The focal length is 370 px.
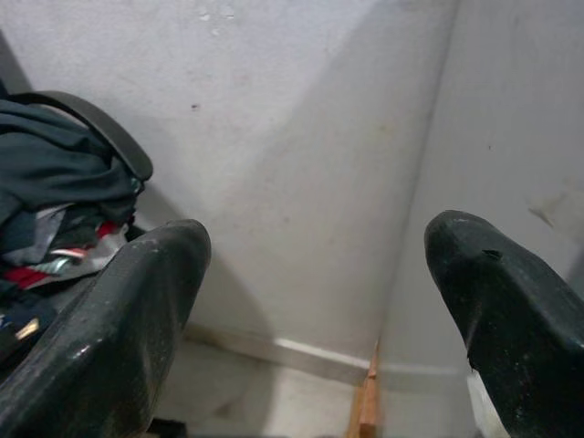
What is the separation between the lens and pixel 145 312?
66 millimetres

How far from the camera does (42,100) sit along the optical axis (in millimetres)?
664

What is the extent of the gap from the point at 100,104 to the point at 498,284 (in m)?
0.800

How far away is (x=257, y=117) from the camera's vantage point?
25.45 inches

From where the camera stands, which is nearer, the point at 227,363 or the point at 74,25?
the point at 74,25

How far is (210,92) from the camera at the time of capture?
0.645 m

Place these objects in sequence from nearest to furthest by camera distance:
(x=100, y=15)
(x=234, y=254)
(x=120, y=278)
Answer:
(x=120, y=278) < (x=100, y=15) < (x=234, y=254)

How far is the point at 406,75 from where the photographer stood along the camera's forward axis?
548mm

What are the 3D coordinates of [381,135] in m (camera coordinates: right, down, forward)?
(0.147, -0.135, 0.605)

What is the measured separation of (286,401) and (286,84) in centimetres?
72.4

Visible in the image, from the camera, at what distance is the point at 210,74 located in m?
0.629

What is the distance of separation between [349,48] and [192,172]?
0.379 metres

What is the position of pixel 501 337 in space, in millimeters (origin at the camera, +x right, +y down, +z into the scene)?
(40, 23, 70)

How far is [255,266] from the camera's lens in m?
0.836

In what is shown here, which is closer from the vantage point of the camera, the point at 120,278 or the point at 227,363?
the point at 120,278

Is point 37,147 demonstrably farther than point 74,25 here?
No

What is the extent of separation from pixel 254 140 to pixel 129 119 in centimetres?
25.7

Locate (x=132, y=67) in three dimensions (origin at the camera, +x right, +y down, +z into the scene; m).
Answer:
(-0.284, -0.271, 0.660)

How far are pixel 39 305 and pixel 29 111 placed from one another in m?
0.324

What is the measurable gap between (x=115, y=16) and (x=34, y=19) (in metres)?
0.171

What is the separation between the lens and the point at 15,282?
0.497m

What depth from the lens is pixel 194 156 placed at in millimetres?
723

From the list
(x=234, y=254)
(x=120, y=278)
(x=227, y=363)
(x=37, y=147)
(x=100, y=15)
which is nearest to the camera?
(x=120, y=278)
